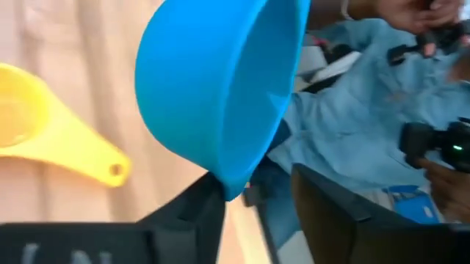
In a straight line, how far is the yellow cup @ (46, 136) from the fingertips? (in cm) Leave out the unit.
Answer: 16.4
